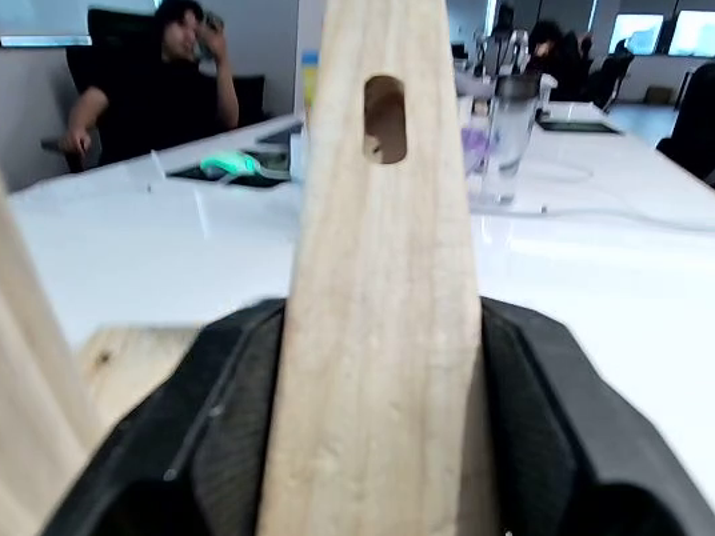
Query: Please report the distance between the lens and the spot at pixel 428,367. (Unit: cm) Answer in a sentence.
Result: The depth is 7.5 cm.
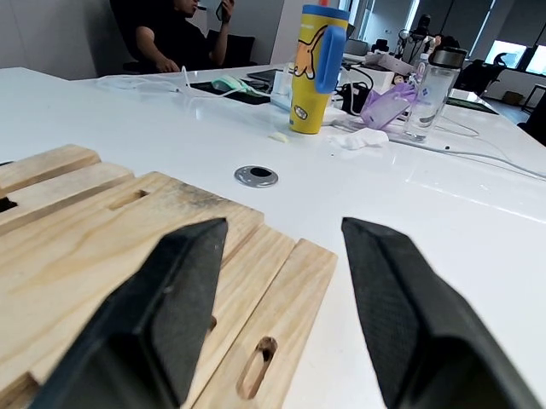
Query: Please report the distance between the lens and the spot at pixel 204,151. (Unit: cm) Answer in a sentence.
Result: The depth is 39.0 cm.
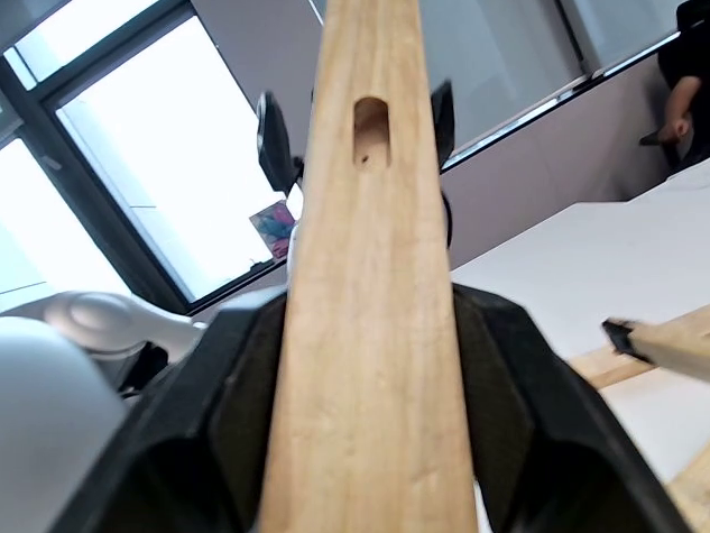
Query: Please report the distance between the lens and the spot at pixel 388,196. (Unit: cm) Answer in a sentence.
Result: The depth is 9.0 cm.
